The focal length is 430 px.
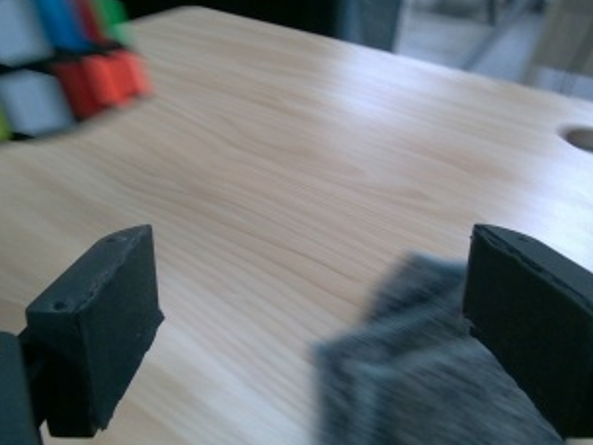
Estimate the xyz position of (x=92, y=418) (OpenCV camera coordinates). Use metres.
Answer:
(-0.033, 0.032, 0.066)

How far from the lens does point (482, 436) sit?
16.9 cm

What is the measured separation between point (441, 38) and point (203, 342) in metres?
2.650

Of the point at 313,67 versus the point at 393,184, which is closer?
the point at 393,184

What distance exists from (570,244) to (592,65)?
1.363m

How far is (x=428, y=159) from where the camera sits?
0.329m

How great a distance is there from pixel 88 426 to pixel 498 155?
1.125 ft

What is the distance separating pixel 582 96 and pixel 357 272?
1481mm

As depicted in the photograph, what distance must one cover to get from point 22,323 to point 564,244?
0.303 m

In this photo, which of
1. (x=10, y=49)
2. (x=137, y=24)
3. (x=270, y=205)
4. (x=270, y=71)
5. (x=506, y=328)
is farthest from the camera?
(x=137, y=24)

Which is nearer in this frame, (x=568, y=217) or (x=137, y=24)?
(x=568, y=217)

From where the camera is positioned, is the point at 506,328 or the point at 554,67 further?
the point at 554,67

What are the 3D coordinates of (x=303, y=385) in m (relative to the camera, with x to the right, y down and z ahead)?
(0.003, 0.071, 0.184)

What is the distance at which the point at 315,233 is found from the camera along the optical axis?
25.9 cm

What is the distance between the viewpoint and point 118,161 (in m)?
0.310

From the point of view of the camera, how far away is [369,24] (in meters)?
1.746

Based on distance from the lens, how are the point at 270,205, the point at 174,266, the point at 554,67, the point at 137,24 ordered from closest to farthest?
the point at 174,266
the point at 270,205
the point at 137,24
the point at 554,67

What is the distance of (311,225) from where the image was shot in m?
0.265

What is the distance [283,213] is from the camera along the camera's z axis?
0.890 ft

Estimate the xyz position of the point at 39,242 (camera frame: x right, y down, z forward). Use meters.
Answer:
(-0.151, 0.012, 0.242)

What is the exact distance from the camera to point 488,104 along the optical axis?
0.407 meters

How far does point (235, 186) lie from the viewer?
11.51 inches
